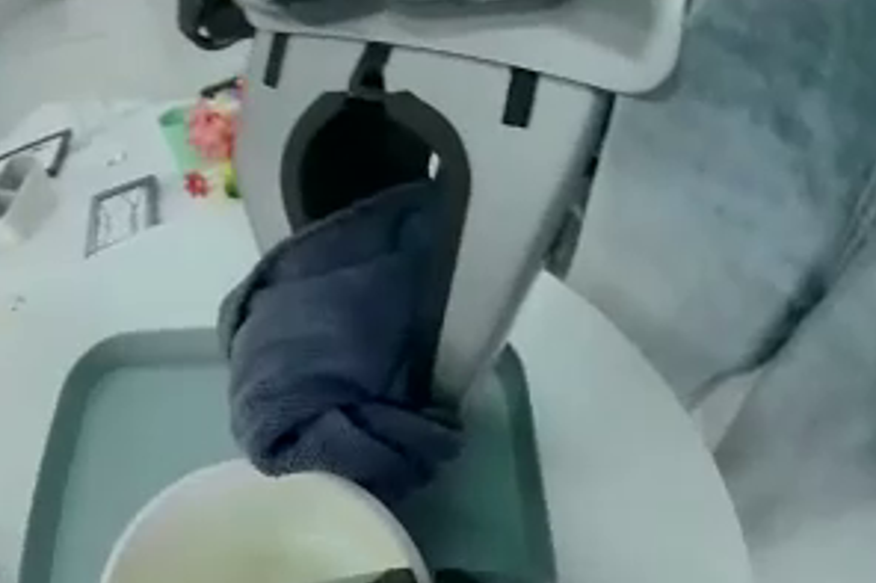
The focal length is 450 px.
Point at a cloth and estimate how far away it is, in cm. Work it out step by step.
Pixel: (324, 329)
Opposite edges: (324, 220), (349, 476)
Span in the image = √((349 − 324)² + (476 − 220)²) = 257 px
Actual span ≈ 7.0 cm
Depth = focal length × actual span / span in the image = 450 × 7.0 / 257 = 12.3 cm
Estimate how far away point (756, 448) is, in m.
0.218
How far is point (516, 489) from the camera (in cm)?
19.6
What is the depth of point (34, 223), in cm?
57.5
